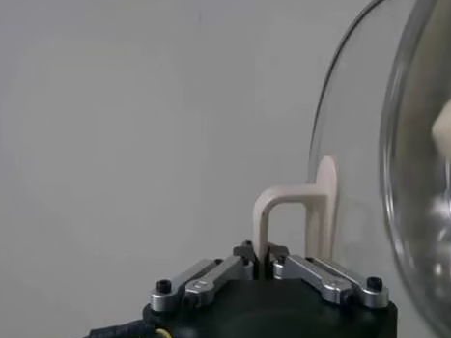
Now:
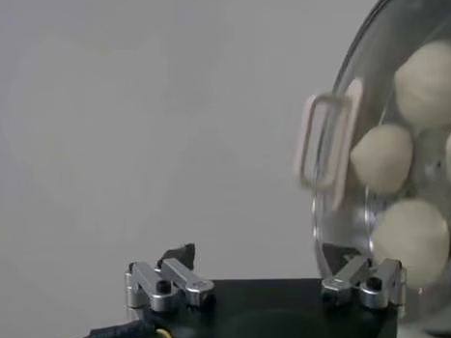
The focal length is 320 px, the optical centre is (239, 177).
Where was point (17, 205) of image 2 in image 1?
[57, 199]
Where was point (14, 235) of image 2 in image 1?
[59, 229]
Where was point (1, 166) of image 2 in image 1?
[35, 160]
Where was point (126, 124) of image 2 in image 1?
[154, 100]
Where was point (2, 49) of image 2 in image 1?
[13, 34]
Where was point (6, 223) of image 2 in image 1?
[49, 218]
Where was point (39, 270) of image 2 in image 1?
[88, 262]
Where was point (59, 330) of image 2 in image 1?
[117, 318]
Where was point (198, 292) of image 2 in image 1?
on the gripper
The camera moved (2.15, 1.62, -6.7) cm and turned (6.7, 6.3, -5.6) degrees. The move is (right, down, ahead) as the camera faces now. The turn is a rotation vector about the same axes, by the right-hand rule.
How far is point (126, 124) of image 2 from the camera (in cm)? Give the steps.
Same point in image 1: (154, 100)
Lens distortion: small
With the camera's turn undone = (154, 100) rotated by (-6.7, -6.3, 5.6) degrees = (124, 127)
Parallax in y = 127 - 124 = 3 px, too small to triangulate
Estimated depth ~ 59.8 cm
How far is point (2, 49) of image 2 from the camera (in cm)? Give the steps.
Same point in image 1: (13, 34)
Lens distortion: small
With the camera's turn undone = (13, 34) rotated by (-6.7, -6.3, 5.6) degrees = (-16, 44)
Parallax in x = -16 - 2 = -18 px
Pixels from centre = -16 - 239 = -255 px
Depth = (focal length * move right - pixels from centre * move ahead) / parallax = (320 * 2.15 - (-255) * (-6.7)) / (-18) = (688 - 1708.5) / (-18) = -1020.5 / (-18) = 56.7 cm
